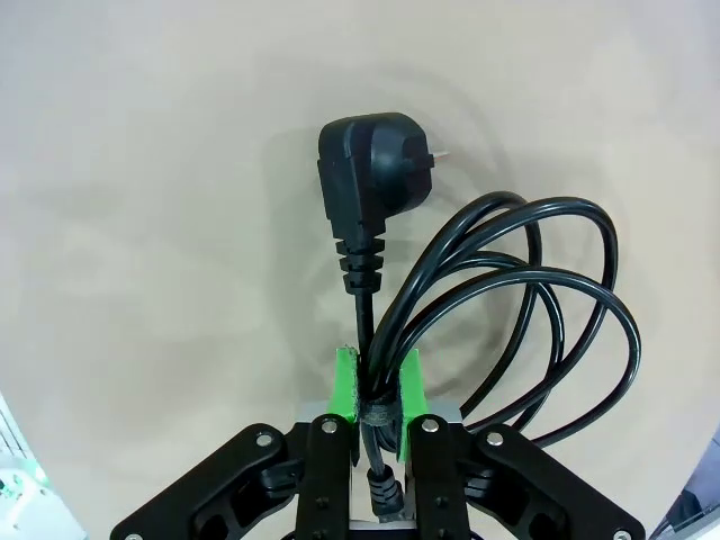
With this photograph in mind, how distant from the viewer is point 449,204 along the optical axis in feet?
0.57

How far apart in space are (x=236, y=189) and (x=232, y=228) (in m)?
0.02

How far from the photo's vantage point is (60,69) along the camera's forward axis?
13.3 centimetres

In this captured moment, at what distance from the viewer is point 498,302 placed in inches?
7.55

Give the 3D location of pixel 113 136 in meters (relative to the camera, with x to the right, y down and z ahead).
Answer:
(-0.110, -0.063, 0.148)

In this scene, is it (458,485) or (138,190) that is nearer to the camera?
(458,485)

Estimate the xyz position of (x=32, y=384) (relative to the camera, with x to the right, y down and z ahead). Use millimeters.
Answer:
(-206, 65, 188)

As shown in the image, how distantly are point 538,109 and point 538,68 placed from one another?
2.0 centimetres

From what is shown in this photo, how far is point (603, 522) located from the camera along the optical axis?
67 mm

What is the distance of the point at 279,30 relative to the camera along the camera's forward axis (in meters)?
0.14

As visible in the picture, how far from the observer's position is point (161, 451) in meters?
0.21

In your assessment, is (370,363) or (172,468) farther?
(172,468)

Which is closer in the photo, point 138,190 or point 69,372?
point 138,190

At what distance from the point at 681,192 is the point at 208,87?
0.817 ft

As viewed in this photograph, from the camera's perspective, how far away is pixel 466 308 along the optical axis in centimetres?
19.1

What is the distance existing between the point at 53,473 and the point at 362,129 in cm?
31.4

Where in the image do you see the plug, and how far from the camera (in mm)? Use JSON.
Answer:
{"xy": [371, 176], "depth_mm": 122}

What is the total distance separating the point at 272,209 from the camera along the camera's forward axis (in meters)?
0.17
